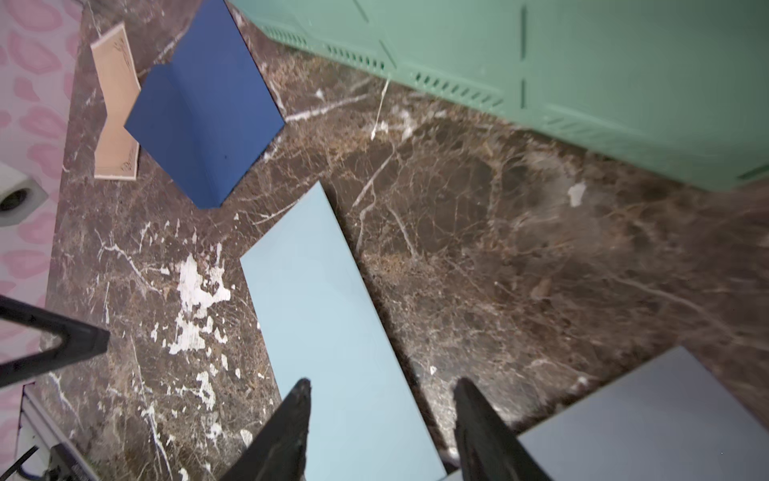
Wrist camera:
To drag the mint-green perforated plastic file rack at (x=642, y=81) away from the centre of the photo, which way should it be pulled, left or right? right
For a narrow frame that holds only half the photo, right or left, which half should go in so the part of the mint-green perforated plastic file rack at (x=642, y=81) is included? right
